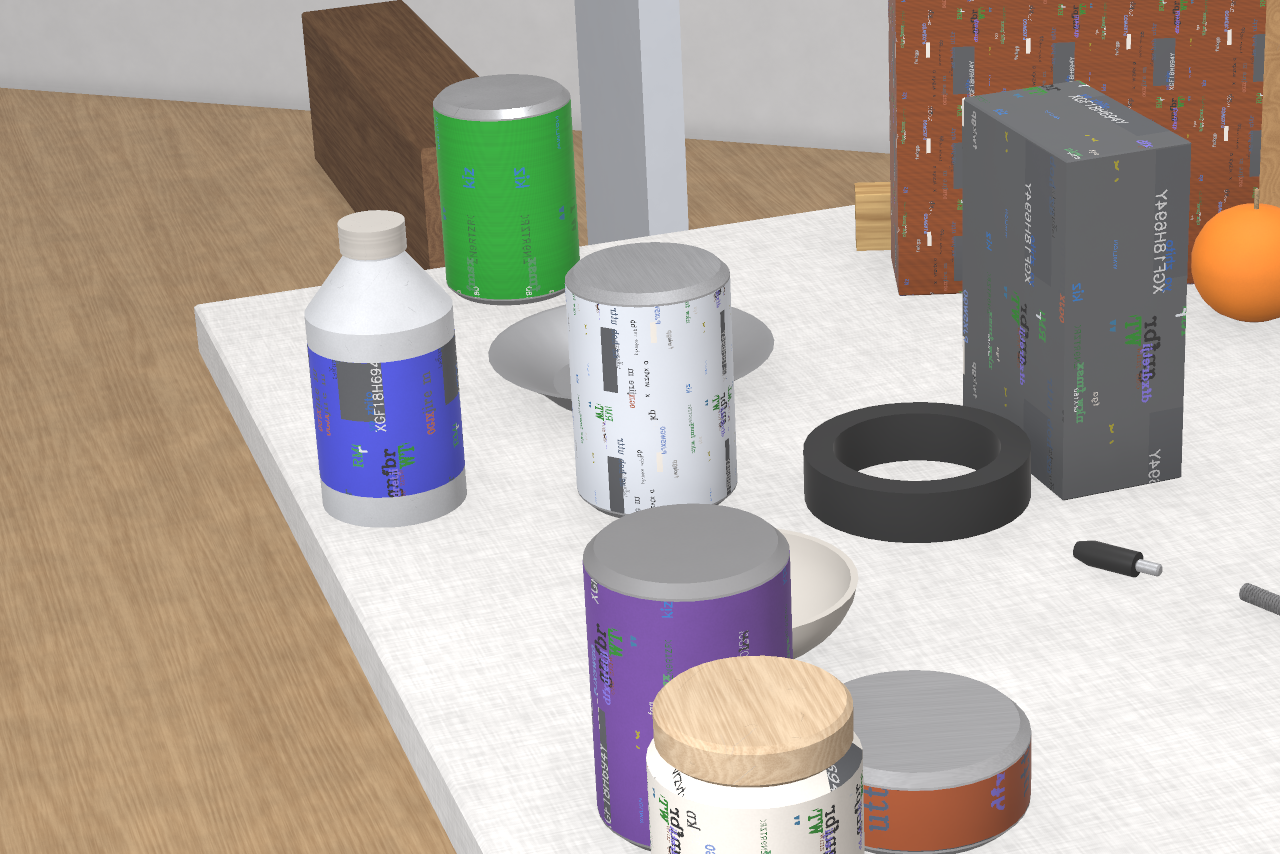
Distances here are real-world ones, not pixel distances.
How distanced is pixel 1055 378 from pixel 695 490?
0.552 feet

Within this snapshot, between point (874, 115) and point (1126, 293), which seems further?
point (874, 115)

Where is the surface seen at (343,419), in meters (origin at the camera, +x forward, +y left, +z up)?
(1.308, 0.133, 0.003)

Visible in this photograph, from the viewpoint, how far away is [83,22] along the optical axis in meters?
5.248

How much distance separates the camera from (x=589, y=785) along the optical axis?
1.104 metres

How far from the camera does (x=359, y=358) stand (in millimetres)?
1292

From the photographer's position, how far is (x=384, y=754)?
9.908 ft

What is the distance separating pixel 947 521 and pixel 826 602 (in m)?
0.099

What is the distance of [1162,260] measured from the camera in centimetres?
128.7

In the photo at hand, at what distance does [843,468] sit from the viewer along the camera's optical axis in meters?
1.302

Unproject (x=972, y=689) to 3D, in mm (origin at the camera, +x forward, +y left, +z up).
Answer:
(1086, -124, -98)

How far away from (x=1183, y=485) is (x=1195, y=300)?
236mm

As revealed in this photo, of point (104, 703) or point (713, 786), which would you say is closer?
point (713, 786)

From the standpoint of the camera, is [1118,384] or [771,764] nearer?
[771,764]

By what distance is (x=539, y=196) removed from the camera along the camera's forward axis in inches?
61.23

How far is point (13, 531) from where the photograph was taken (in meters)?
3.570

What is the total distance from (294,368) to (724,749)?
2.078ft
